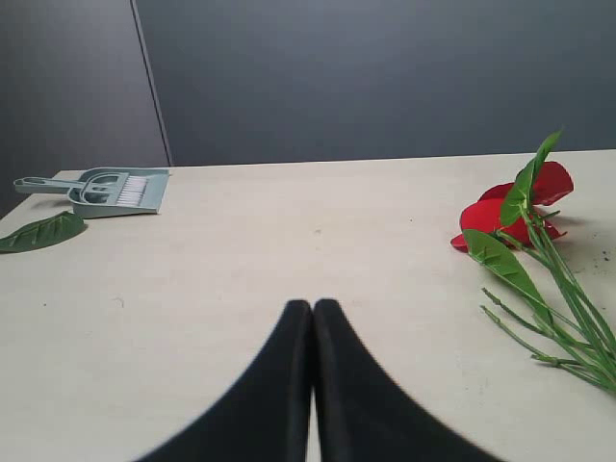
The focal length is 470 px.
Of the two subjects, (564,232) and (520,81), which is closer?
(564,232)

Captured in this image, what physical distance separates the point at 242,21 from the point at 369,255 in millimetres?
576

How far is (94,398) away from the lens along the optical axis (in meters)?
0.338

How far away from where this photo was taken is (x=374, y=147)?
3.228 ft

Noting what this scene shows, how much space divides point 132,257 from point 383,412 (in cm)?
47.0

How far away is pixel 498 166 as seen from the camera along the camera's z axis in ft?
2.106

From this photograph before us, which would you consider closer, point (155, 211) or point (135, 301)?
point (135, 301)

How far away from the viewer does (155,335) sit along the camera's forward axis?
1.284 ft

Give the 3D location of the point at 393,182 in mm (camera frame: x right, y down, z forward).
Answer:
(113, -35, 618)

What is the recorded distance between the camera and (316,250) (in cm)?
48.8

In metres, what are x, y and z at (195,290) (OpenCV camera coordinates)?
(-0.103, 0.075, 0.441)

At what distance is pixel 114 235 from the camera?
0.540 meters

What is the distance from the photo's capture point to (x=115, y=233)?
54.5 cm

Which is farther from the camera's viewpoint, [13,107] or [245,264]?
[13,107]

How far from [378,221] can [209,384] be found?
267 mm

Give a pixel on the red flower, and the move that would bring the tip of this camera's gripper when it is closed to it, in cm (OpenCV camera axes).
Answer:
[487,214], offset (17.5, -2.7, 34.5)

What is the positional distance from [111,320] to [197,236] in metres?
0.142

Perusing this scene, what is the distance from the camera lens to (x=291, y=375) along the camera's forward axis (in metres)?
0.082
